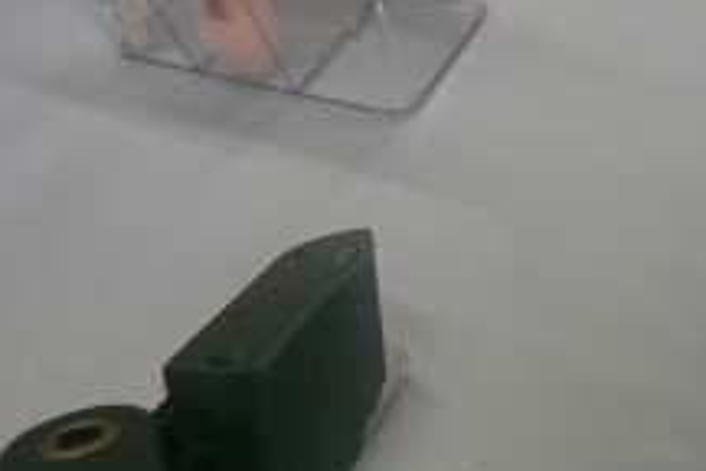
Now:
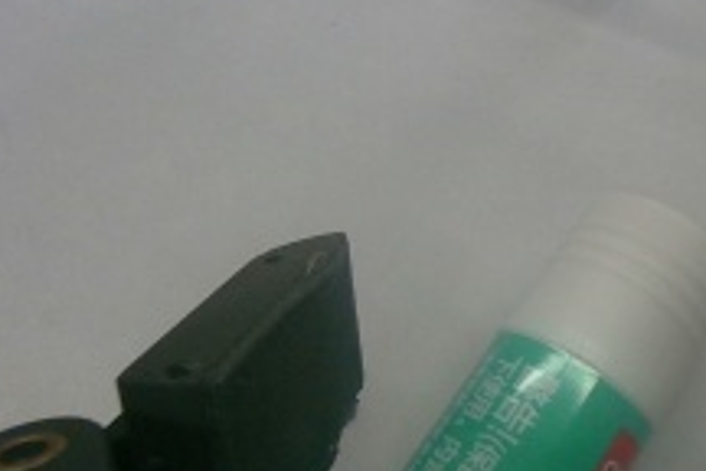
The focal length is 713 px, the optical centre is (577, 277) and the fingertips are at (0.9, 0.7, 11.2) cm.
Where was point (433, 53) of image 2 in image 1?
[247, 210]
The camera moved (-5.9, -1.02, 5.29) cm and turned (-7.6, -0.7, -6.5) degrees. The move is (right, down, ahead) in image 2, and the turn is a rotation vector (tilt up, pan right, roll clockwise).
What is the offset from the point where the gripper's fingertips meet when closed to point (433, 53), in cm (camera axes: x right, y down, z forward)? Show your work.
Match in image 1: (247, 210)
Lens distortion: small
Corrected for the turn = (247, 210) rotated by (7.6, 0.7, 6.5) degrees = (265, 76)
Shift in x = 265 − 433 = -168 px
Pixels from centre = 265 − 577 = -312 px
Depth = (focal length × move right − pixels from centre × move ahead) / shift = (713 × (-5.9) − (-312) × 5.29) / (-168) = (-4206.7 − (-1650.48)) / (-168) = -2556.22 / (-168) = 15.2 cm
Right of the camera = (x − centre x) × depth / focal length = (433 − 577) × 15.2 / 713 = -3.1 cm
Down from the camera = (y − centre y) × depth / focal length = (53 − 277) × 15.2 / 713 = -4.8 cm
From the fingertips = (right, down, depth) − fingertips = (-3.1, -4.8, 15.2) − (0.9, 0.7, 11.2) = (-4.0, -5.5, 4.0) cm
Between the fingers? no
